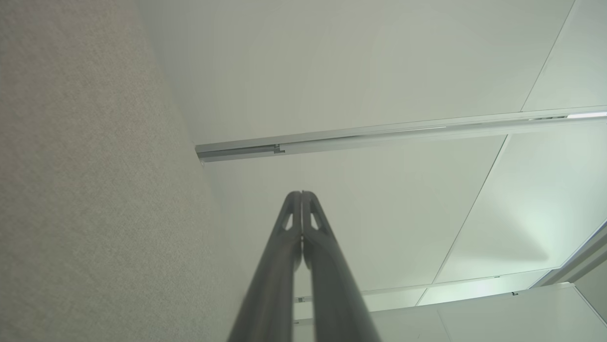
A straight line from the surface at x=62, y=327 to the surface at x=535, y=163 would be 115.2cm long.
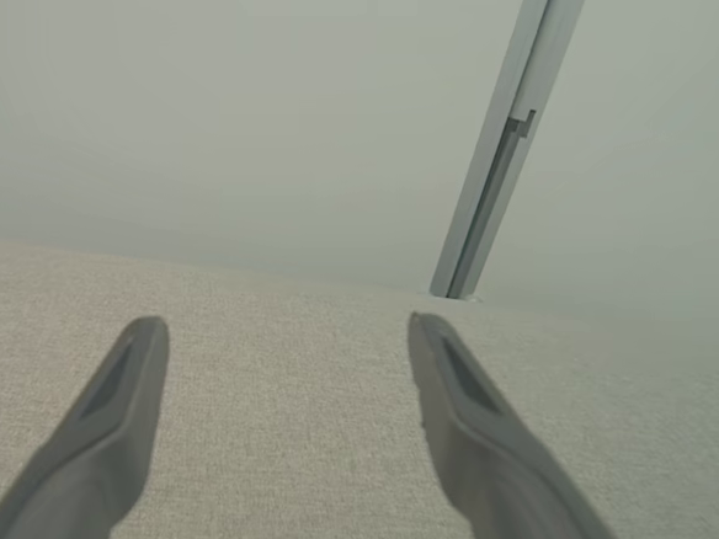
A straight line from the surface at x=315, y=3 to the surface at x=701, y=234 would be 61.7cm long.
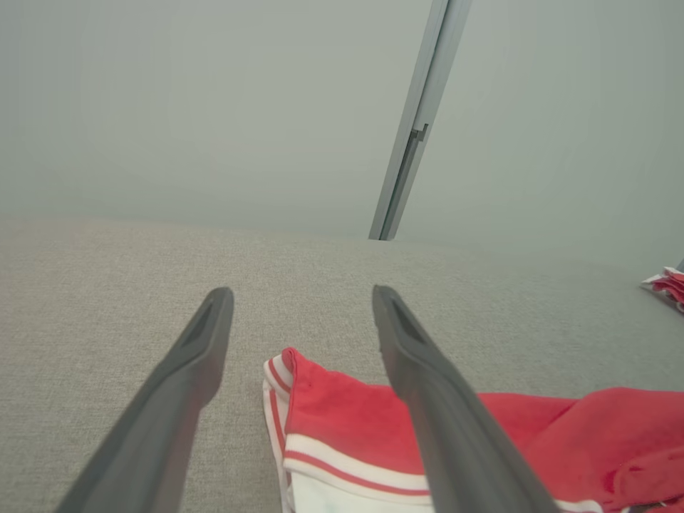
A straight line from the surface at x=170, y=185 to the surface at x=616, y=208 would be 107.4cm long.
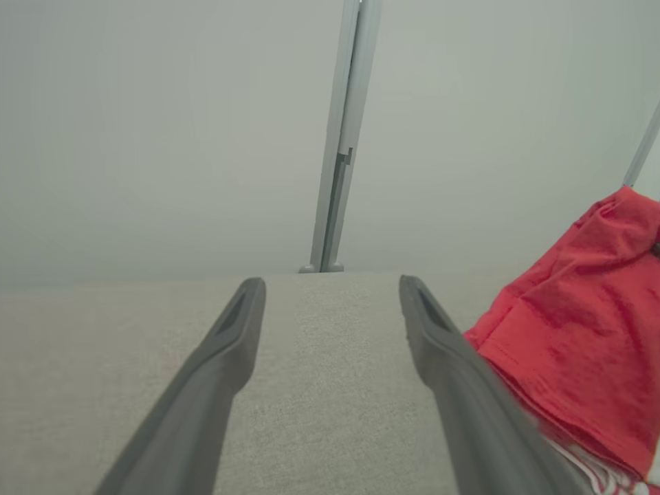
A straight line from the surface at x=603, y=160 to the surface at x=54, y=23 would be 128.9cm long.
